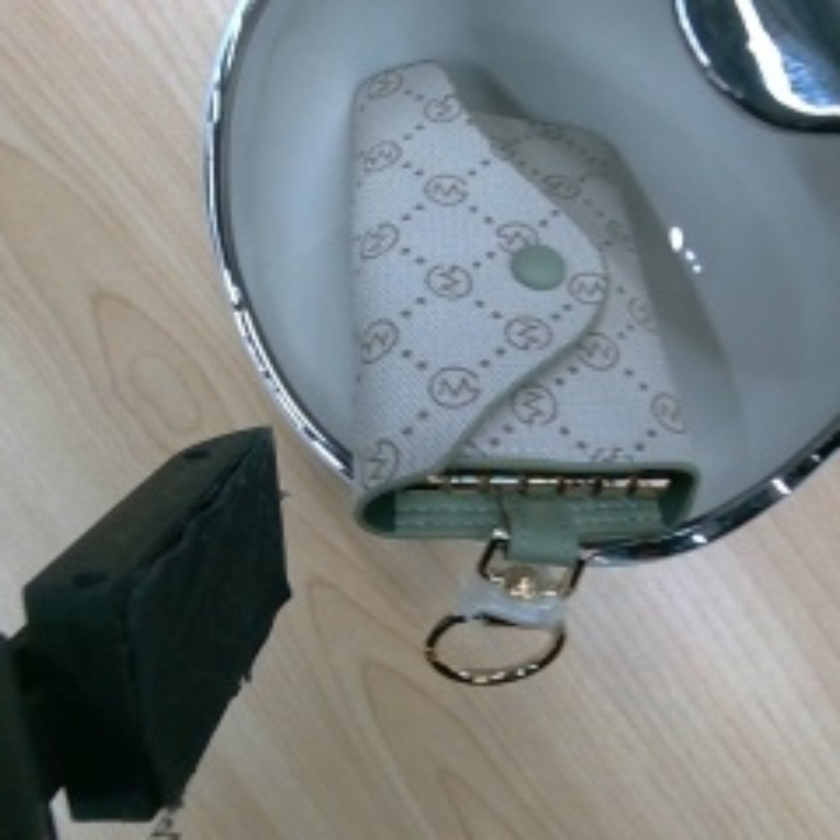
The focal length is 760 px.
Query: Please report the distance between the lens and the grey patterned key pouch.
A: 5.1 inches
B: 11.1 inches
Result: A
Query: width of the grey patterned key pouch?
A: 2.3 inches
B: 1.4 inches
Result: A
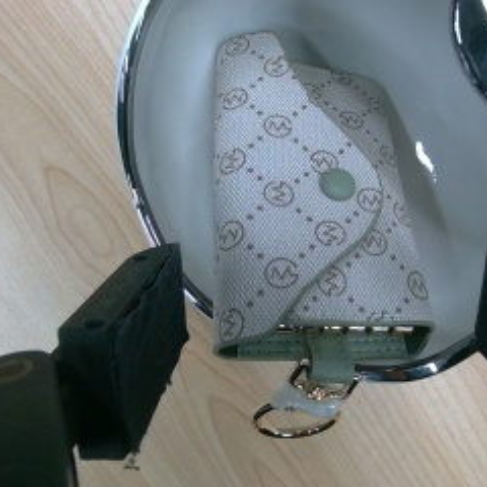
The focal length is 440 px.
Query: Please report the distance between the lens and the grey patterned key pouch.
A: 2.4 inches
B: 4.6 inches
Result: B
